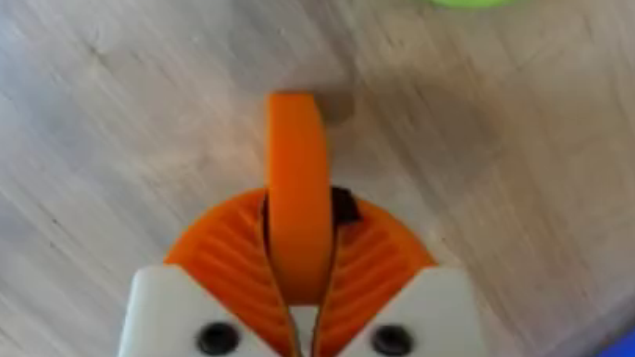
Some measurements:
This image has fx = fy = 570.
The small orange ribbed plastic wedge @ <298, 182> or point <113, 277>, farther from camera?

point <113, 277>

